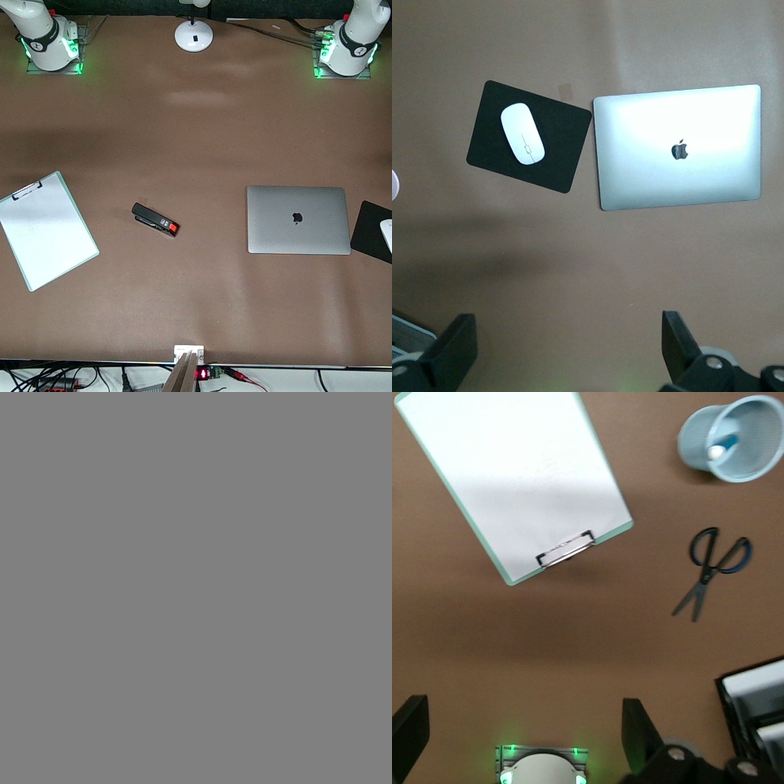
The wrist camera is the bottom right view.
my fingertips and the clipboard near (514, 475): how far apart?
38.2 centimeters
